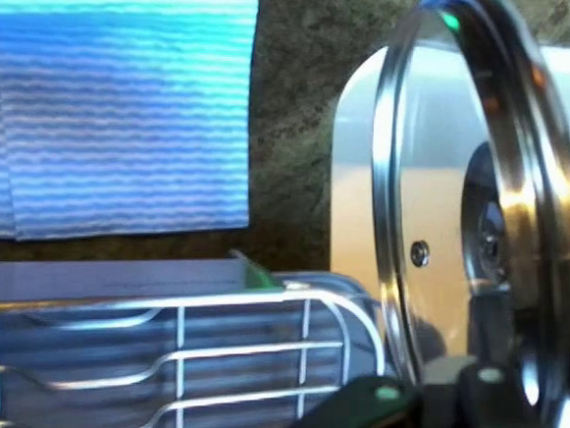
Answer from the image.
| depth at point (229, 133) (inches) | 17.5 |
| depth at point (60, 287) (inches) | 13.6 |
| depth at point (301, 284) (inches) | 15.7 |
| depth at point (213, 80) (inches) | 16.9 |
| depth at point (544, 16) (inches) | 20.0 |
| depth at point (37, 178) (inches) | 16.4 |
